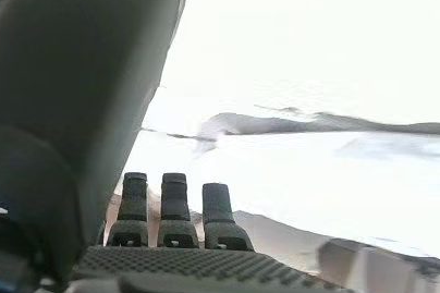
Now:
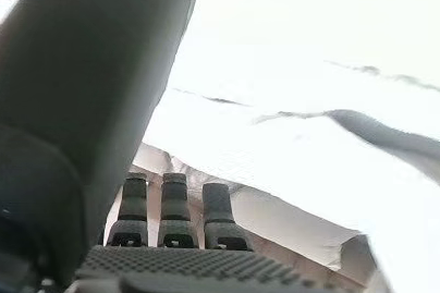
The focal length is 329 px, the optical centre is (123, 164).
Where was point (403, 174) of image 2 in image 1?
[332, 185]
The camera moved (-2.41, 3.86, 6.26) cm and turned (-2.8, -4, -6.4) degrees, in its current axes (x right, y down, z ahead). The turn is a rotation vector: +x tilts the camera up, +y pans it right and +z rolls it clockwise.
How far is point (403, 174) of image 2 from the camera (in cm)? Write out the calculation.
Same point in image 1: (332, 185)
Lens distortion: too large to triangulate
Depth ≈ 55.7 cm
